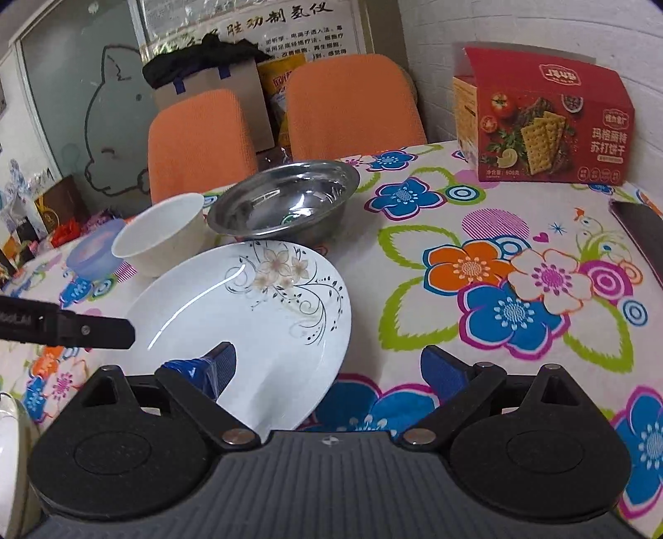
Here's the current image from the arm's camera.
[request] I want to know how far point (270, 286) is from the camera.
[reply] 23 centimeters
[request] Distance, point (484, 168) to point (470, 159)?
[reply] 4 centimeters
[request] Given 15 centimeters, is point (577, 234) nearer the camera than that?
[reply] no
